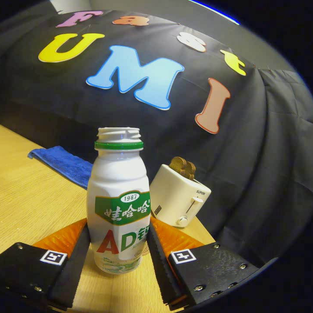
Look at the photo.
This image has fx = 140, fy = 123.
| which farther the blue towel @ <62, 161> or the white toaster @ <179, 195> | blue towel |
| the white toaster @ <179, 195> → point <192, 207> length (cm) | 6 |
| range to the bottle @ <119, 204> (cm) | 8 |
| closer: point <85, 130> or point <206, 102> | point <85, 130> |
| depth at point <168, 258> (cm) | 7 |
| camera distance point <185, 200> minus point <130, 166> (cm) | 22 |
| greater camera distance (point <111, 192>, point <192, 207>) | point <192, 207> |
